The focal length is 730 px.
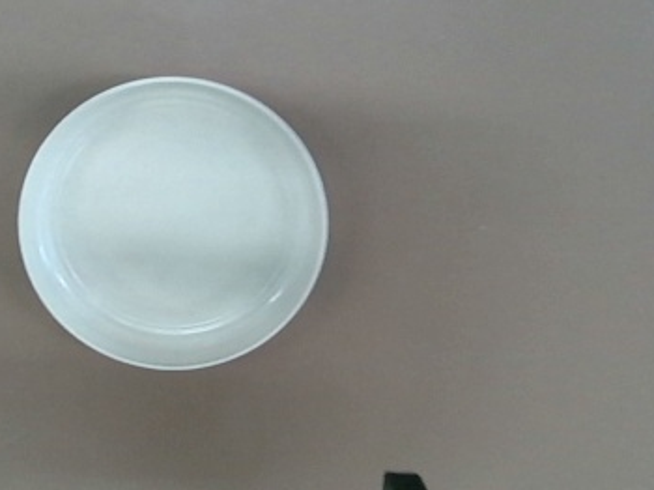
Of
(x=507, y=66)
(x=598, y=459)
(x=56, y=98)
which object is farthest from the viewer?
(x=598, y=459)

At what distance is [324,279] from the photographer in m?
0.511

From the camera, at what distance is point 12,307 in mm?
482

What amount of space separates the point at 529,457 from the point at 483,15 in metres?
0.332

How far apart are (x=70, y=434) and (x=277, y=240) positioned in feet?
0.709

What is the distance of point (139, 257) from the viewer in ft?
1.573

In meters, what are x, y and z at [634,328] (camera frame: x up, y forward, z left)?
(-0.060, 0.560, -0.220)

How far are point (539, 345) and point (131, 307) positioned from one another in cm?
29.5

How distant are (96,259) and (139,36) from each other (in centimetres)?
15.0

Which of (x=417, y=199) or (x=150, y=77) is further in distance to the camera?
(x=417, y=199)

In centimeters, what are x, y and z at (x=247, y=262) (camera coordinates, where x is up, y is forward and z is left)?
(-1.2, 49.2, 5.5)

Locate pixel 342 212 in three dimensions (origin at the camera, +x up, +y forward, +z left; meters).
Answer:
(0.022, 0.497, -0.009)

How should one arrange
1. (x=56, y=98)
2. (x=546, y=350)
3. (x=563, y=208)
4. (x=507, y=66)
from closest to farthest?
1. (x=56, y=98)
2. (x=507, y=66)
3. (x=563, y=208)
4. (x=546, y=350)

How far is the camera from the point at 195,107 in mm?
452

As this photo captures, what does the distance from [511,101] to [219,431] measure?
0.310 metres

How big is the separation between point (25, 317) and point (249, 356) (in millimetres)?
162

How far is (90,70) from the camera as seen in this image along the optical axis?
1.442 feet

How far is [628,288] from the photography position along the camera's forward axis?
549mm

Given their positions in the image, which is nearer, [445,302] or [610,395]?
[445,302]

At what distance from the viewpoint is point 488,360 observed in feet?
1.806

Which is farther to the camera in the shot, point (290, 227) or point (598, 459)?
point (598, 459)

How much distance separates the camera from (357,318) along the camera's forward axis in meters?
0.524

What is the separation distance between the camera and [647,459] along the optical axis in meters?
0.600
